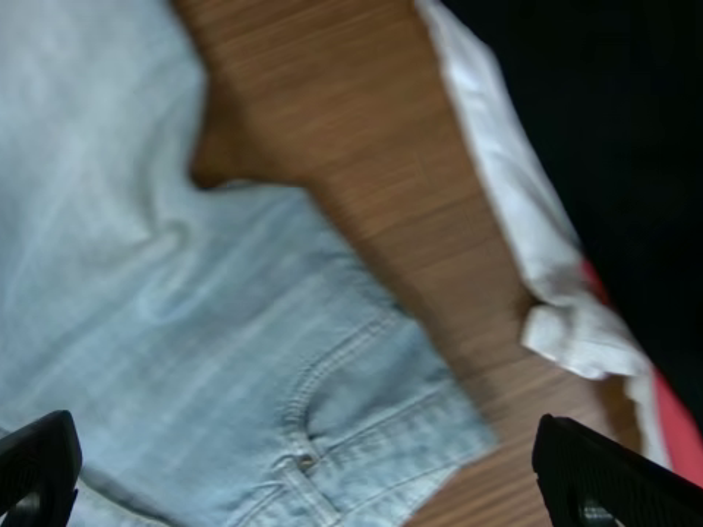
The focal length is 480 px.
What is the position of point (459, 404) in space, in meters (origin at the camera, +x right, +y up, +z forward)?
(0.064, -0.085, 0.291)

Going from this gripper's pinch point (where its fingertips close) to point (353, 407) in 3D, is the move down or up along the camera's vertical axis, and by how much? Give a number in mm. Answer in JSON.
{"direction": "down", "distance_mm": 52}

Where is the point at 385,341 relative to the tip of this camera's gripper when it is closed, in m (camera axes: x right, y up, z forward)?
(0.027, -0.013, 0.194)

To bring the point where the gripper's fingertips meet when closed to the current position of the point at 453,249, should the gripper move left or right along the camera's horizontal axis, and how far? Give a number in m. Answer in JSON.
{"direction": "right", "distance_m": 0.068}

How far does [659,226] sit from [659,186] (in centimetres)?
2.1

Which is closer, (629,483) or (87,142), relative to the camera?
(629,483)

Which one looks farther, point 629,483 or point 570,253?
point 570,253

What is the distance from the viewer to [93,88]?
276mm

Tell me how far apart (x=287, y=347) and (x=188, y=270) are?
0.076 m

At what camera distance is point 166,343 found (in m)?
0.278

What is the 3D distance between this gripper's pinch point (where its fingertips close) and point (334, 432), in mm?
203

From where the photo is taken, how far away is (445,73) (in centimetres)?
29.3

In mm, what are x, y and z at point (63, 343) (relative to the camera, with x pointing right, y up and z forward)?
(-174, -48, 273)

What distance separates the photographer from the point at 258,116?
28.4 cm

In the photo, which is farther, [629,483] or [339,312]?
[339,312]

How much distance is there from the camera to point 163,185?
0.915 ft

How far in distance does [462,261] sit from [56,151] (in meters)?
0.255

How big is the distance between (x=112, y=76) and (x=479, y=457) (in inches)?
12.65

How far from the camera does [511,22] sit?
276mm

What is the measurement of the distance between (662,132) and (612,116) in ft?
0.087

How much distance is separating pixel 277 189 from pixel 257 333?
87 mm

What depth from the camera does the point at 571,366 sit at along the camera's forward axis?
28.3 cm

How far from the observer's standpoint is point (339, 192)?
287 millimetres

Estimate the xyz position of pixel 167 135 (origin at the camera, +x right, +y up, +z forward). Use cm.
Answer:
(-11.1, 7.8, 27.9)

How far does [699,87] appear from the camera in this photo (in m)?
0.266
